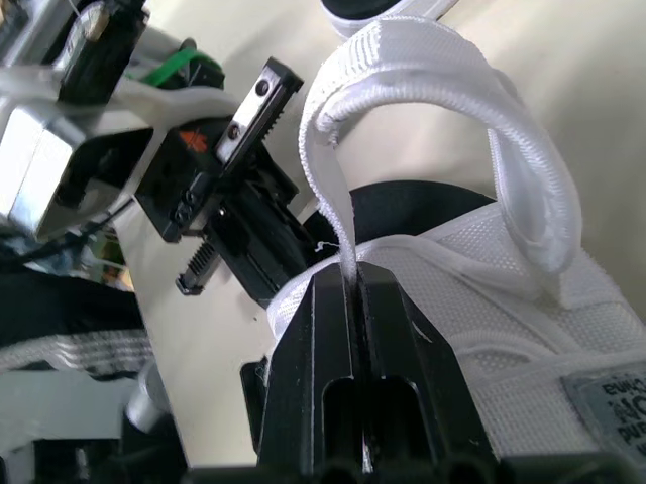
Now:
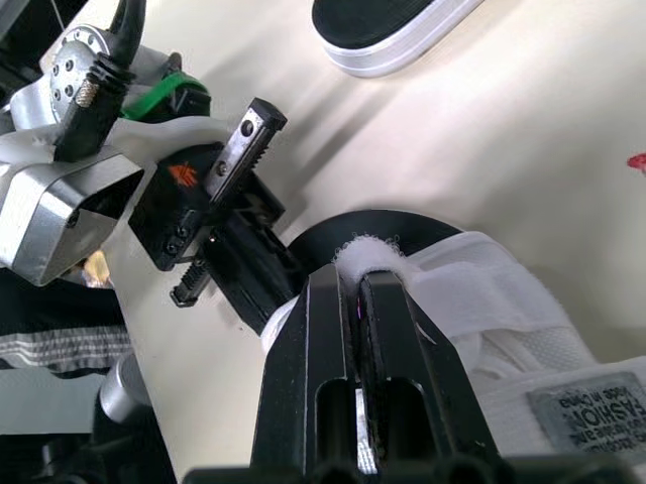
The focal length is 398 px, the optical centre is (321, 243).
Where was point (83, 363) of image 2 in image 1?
[120, 366]
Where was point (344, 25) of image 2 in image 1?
out of view
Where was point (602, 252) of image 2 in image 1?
out of view
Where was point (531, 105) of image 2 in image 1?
[561, 56]
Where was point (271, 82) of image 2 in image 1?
hidden
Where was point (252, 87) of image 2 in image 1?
hidden
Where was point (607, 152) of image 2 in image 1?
out of view
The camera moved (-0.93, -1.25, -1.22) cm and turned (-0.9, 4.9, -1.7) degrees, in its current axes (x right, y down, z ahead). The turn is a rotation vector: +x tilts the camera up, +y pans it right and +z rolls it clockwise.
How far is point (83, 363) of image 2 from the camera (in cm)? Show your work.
In image 1: (120, 366)
Lens distortion: small
With the camera's turn undone = (120, 366) rotated by (0.9, -4.9, 1.7) degrees = (73, 358)
Parallax in x = 73 − 83 = -10 px
Pixels from centre = 73 − 321 = -248 px
Depth = (focal length × move right − pixels from centre × move ahead) / parallax = (398 × (-0.93) − (-248) × (-1.22)) / (-10) = (-370.14 − 302.56) / (-10) = -672.7 / (-10) = 67.3 cm
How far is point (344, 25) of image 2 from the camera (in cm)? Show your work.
In image 1: out of view, so can't triangulate
Depth by eye ≈ 21.2 cm
